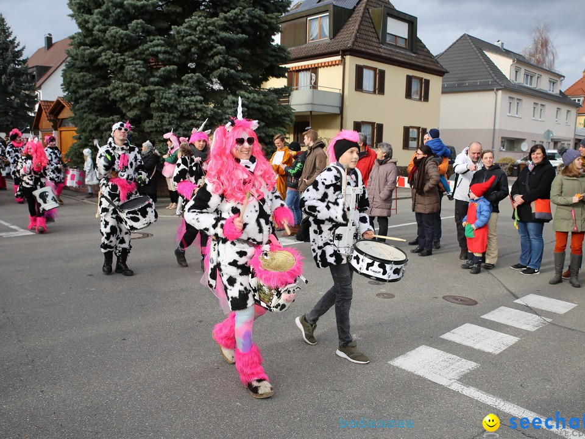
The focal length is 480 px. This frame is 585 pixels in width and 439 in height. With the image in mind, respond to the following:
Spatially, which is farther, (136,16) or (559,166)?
(136,16)

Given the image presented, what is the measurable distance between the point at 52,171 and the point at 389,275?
11.5m

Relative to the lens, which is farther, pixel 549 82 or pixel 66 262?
pixel 549 82

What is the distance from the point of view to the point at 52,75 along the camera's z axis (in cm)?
4499

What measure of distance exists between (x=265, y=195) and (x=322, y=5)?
26342 millimetres

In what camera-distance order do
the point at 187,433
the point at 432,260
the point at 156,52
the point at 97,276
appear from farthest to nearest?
1. the point at 156,52
2. the point at 432,260
3. the point at 97,276
4. the point at 187,433

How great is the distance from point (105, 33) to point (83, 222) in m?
6.43

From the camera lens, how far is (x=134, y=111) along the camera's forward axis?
14416 millimetres

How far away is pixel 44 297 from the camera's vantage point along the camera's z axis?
564 centimetres

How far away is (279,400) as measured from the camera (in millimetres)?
3452

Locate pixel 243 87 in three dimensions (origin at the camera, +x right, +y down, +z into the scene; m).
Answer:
(-1.58, -4.26, 15.38)

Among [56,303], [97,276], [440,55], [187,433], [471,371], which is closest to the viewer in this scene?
[187,433]

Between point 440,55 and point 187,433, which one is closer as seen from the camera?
point 187,433

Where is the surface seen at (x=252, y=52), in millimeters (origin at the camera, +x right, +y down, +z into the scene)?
(-1309, -5470, 15624)

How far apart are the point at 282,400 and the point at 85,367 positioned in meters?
1.66

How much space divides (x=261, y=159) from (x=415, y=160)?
17.7ft

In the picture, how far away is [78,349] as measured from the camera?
13.9 ft

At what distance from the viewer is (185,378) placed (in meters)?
3.73

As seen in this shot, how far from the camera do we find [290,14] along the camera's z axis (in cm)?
2859

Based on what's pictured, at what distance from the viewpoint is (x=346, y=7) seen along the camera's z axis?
27937 mm

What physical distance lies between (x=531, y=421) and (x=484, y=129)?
120 feet

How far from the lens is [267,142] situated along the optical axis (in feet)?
50.3

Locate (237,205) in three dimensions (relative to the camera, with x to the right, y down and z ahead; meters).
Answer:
(-0.39, -0.10, 3.43)
